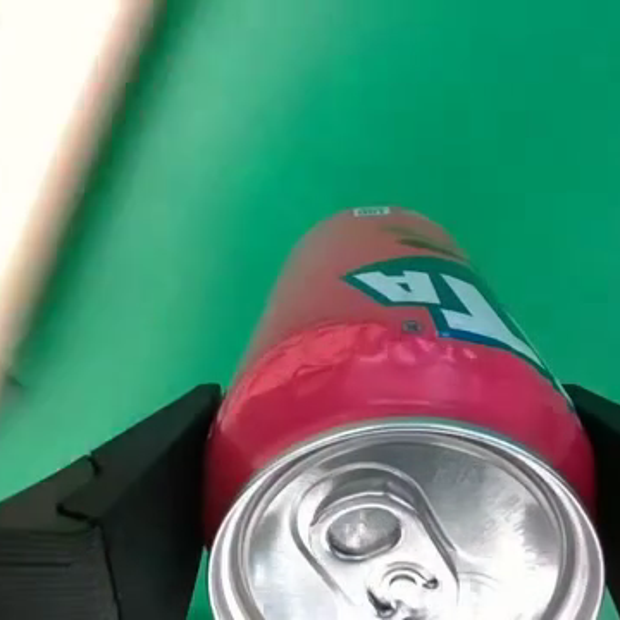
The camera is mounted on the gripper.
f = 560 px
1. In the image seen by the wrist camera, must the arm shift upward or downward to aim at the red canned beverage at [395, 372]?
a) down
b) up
b
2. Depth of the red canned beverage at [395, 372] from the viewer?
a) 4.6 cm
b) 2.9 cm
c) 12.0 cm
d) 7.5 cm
d
